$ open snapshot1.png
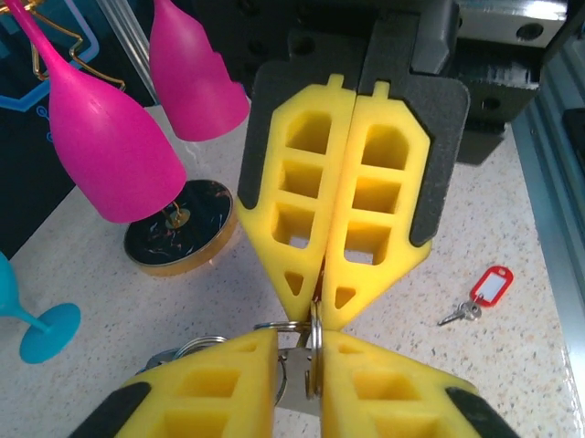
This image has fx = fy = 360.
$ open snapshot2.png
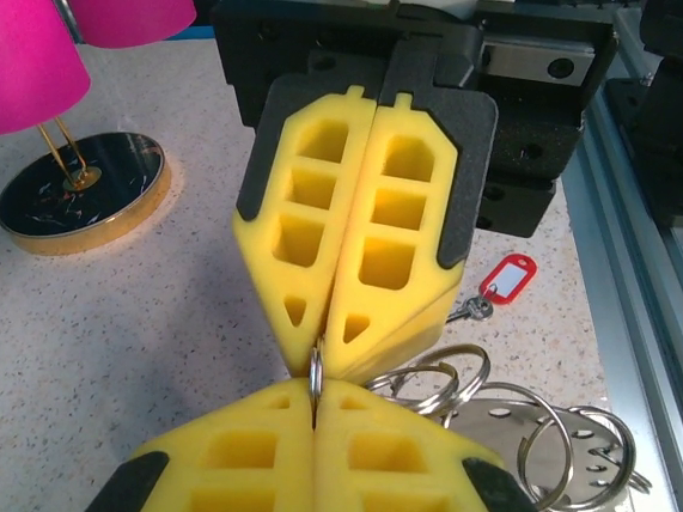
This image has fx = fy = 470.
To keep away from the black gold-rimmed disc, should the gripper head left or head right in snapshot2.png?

Right

